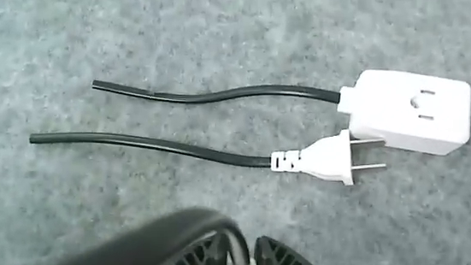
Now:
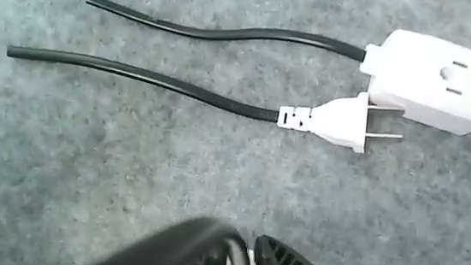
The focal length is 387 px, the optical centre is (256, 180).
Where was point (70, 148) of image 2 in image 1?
[89, 215]
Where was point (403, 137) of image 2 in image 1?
[387, 165]
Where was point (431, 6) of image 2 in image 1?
[398, 42]
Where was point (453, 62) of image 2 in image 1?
[421, 91]
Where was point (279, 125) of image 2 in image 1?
[272, 169]
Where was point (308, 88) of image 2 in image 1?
[296, 132]
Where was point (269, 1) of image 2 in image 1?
[250, 61]
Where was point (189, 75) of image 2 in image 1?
[187, 137]
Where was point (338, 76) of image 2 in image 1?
[322, 117]
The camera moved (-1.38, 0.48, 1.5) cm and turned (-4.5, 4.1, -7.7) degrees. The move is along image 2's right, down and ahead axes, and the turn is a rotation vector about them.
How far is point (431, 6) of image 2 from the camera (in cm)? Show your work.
Match in image 1: (398, 42)
Lens distortion: small
Without the rotation = (398, 42) rotated by (4.5, -4.1, 7.7) degrees = (390, 30)
Disparity in x = 390 − 431 = -41 px
Pixels from centre = 390 − 256 = 134 px
Depth = (focal length × move right − pixels from centre × move ahead) / disparity = (387 × (-1.38) − 134 × 1.5) / (-41) = (-534.06 − 201) / (-41) = -735.06 / (-41) = 17.9 cm
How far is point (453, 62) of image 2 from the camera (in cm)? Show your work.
Match in image 1: (421, 91)
Lens distortion: small
Without the rotation = (421, 91) rotated by (4.5, -4.1, 7.7) degrees = (404, 83)
Disparity in x = 404 − 453 = -49 px
Pixels from centre = 404 − 256 = 148 px
Depth = (focal length × move right − pixels from centre × move ahead) / disparity = (387 × (-1.38) − 148 × 1.5) / (-49) = (-534.06 − 222) / (-49) = -756.06 / (-49) = 15.4 cm
